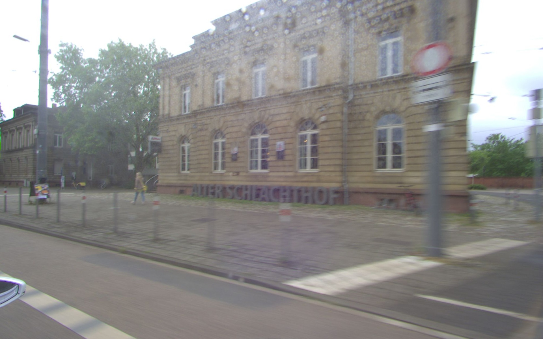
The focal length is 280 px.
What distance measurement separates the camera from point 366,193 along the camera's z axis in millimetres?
13561

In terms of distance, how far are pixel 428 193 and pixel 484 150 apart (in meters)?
50.6

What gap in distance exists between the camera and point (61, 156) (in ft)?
132

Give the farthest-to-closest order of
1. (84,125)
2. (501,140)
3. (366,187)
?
(501,140)
(84,125)
(366,187)

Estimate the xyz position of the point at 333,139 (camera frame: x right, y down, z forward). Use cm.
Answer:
(311, -174, 1408)

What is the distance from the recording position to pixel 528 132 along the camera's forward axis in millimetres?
10397

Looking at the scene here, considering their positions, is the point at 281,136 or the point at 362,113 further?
the point at 281,136

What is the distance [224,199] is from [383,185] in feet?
30.1

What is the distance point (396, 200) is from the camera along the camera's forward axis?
12778 mm

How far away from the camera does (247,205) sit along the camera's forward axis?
14164 millimetres

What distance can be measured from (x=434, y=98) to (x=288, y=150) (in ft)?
35.0

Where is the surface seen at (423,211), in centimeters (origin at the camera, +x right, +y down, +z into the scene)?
(662, 153, 1210)

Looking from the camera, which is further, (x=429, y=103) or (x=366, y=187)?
(x=366, y=187)

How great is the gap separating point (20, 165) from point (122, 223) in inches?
1815

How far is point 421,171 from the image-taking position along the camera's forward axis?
12311mm

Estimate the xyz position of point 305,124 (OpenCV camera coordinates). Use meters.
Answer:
(1.88, -2.73, 15.53)

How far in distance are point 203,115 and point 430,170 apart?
14296 millimetres

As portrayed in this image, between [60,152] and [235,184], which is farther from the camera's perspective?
[60,152]

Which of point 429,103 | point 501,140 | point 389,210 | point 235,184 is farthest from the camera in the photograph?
point 501,140

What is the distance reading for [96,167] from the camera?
44.0 meters

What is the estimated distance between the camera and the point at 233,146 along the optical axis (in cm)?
1772

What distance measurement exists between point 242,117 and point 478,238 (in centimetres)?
1351

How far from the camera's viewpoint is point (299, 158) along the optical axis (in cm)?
1595
